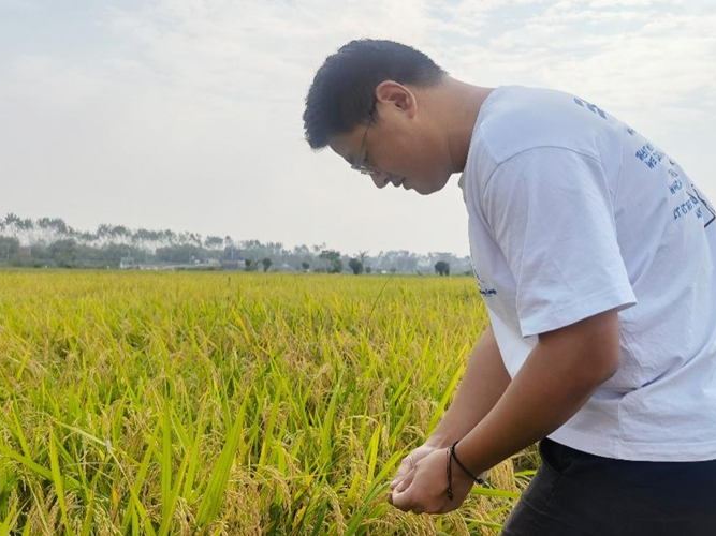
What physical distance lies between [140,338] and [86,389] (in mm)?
1590

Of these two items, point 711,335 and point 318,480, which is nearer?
point 711,335

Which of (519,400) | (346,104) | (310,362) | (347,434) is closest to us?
(519,400)

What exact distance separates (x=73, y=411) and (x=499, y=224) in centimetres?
162

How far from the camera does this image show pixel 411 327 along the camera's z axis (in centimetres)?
423

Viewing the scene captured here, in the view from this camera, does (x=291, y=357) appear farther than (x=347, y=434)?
Yes

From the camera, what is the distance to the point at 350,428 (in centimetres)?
203

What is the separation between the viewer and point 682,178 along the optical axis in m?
1.14

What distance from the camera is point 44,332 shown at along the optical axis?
3.89m

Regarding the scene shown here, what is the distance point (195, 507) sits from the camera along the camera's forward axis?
1.45 meters

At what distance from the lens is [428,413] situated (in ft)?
7.69

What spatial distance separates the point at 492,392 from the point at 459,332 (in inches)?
105

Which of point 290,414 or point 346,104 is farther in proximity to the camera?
point 290,414

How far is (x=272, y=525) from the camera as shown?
1.53m

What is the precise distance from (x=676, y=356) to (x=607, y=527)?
11.1 inches

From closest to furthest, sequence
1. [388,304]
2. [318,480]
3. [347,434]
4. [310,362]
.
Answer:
1. [318,480]
2. [347,434]
3. [310,362]
4. [388,304]

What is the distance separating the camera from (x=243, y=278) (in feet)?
44.1

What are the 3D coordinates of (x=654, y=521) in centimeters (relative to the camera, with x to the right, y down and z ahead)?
(44, 37, 102)

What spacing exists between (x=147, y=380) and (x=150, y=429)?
0.51m

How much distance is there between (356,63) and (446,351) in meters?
2.31

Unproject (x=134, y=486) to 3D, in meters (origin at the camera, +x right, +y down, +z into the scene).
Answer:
(-0.46, 0.45, 1.40)

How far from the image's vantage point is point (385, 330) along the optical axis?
13.5 feet

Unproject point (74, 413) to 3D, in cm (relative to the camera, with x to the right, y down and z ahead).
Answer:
(-85, 44, 207)
